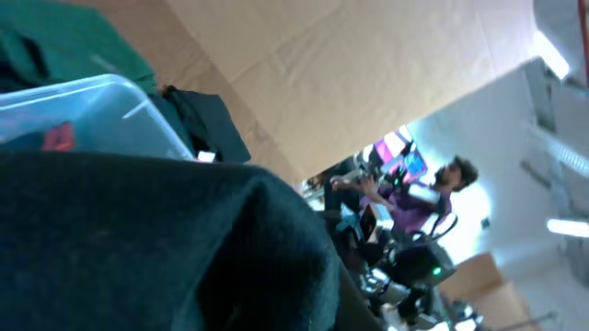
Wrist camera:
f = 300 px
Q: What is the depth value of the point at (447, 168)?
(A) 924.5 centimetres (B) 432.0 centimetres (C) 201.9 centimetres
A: C
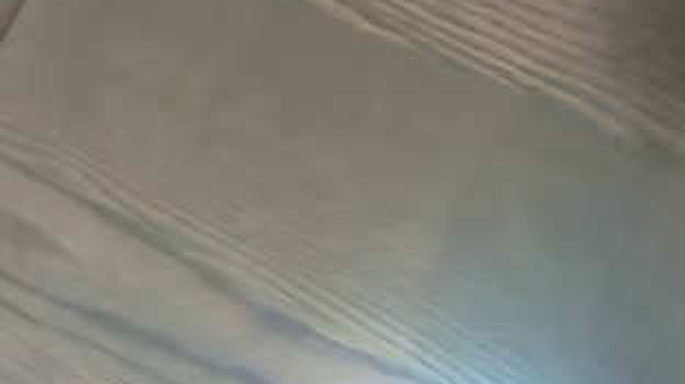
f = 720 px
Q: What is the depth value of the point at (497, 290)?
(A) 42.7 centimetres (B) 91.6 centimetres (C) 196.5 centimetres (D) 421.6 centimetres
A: A
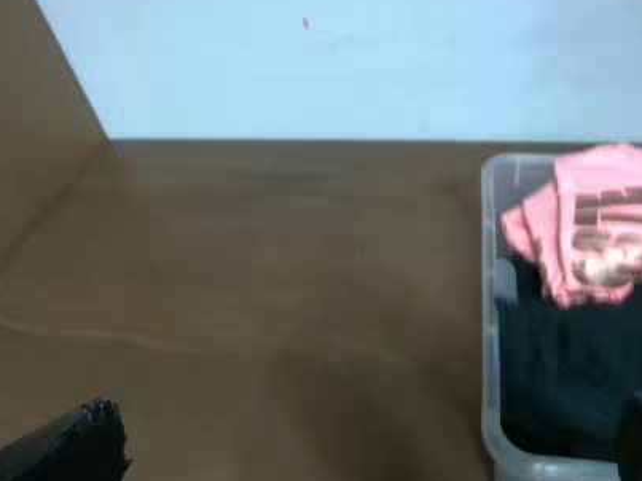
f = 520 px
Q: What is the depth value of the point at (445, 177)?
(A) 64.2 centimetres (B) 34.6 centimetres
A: A
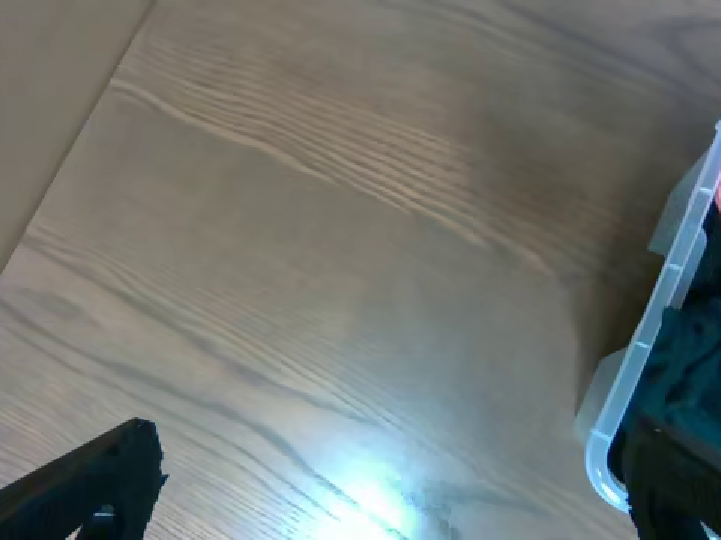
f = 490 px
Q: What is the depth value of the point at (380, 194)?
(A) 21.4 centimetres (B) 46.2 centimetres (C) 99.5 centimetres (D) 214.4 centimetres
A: B
